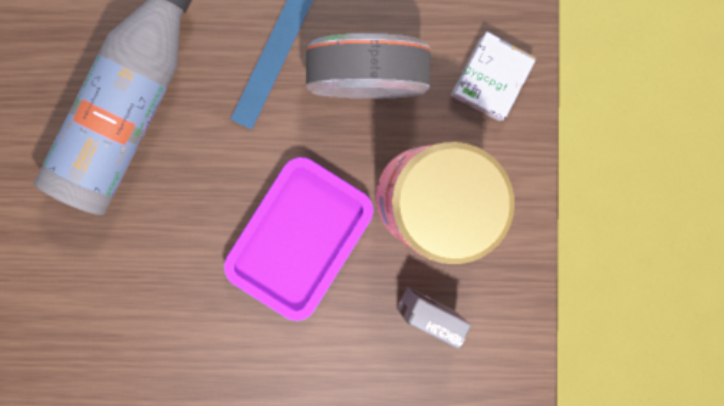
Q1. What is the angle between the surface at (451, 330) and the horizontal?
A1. About 0°.

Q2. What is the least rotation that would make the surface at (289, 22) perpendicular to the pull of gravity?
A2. About 0°.

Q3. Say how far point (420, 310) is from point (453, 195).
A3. About 3.8 in.

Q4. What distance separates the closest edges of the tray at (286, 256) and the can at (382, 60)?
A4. About 1.8 in.

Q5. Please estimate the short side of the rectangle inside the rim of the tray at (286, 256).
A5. About 2.3 in.

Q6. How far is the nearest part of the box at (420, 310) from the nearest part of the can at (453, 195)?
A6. About 1.2 in.

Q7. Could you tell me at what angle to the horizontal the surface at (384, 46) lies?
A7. About 10°.

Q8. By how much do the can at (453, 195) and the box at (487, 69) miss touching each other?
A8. About 1.5 in.

